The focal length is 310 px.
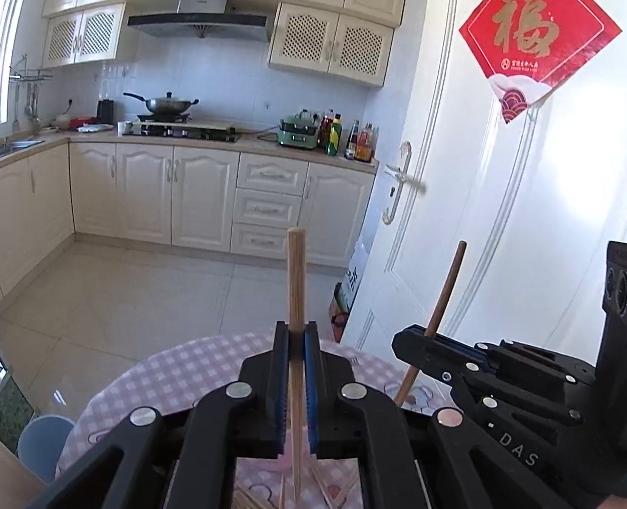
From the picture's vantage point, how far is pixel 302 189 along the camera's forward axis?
5.914ft

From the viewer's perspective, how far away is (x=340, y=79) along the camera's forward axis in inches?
77.04

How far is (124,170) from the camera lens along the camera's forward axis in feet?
5.274

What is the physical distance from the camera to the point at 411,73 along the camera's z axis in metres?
1.408

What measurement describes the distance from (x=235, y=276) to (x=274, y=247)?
31.2 centimetres

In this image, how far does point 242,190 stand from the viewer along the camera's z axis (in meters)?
1.768

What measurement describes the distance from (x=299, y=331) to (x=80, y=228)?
2.322 metres

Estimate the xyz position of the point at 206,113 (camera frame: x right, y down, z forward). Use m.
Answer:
(-0.764, -1.027, 1.980)

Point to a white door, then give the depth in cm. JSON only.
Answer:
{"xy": [520, 196], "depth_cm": 45.6}

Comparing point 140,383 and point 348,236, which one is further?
point 348,236

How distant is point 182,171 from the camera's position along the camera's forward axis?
166.6 centimetres

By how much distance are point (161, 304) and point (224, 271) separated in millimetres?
499

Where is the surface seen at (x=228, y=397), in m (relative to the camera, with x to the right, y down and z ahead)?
(-0.022, 0.038, 0.073)

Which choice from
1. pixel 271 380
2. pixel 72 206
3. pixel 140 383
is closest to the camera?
pixel 271 380

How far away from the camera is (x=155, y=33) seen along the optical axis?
1535 millimetres

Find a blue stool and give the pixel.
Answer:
(42, 441)

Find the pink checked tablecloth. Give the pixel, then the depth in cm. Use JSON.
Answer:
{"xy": [174, 376], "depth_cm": 37.7}

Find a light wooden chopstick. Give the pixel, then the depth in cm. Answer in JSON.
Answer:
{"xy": [295, 296], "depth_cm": 12.3}

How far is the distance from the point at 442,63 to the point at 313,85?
5.135ft

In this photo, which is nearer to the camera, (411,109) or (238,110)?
(411,109)

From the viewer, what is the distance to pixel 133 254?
5.925ft
